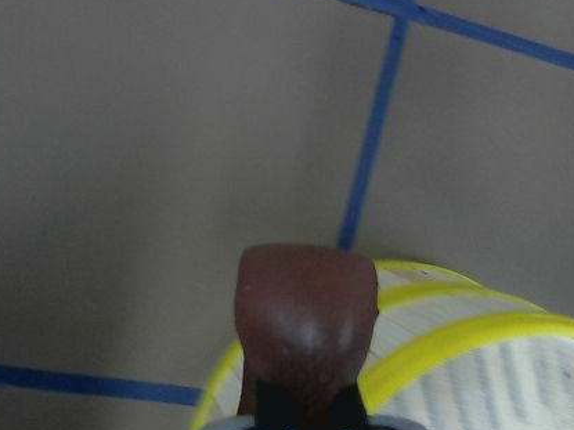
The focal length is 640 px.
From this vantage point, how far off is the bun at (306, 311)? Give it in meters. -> about 0.147 meters
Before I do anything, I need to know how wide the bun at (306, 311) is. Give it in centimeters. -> about 3.3 centimeters
